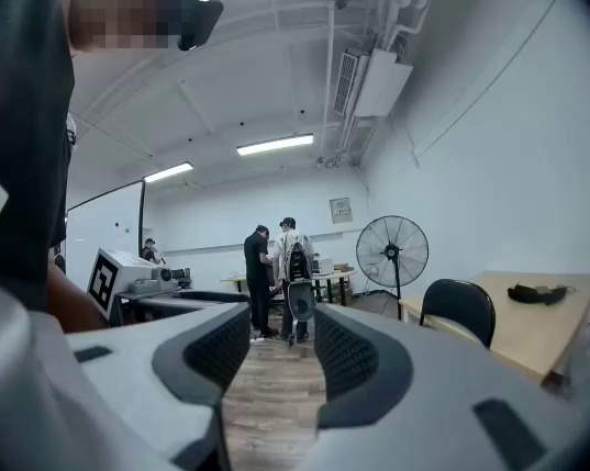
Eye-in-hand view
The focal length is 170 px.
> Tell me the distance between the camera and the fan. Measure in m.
1.72
